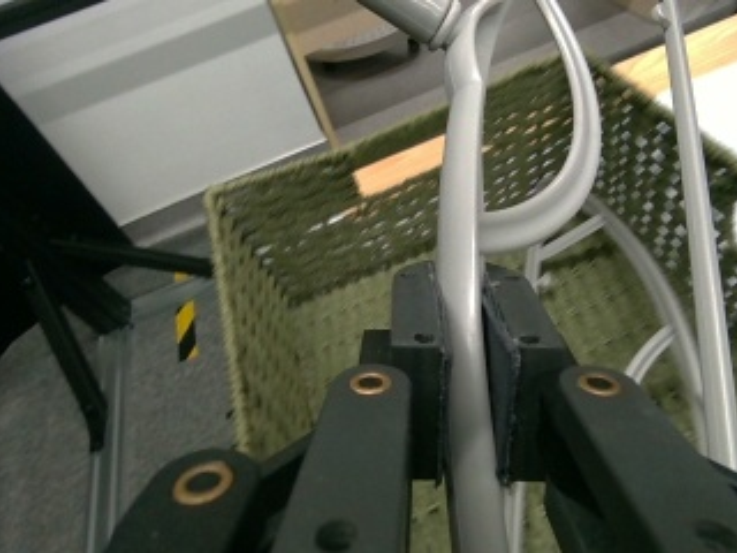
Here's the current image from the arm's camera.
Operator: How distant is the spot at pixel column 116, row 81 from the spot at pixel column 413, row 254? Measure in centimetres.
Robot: 114.8 centimetres.
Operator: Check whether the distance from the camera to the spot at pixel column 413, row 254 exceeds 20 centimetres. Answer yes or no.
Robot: Yes.
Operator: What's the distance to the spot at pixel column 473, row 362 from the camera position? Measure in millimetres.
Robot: 87 millimetres.
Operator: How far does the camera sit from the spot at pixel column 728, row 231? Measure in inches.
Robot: 9.6 inches.
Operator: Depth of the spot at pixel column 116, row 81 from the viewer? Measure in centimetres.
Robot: 123.4 centimetres.
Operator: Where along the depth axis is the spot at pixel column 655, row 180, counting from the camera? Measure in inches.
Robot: 11.2 inches.
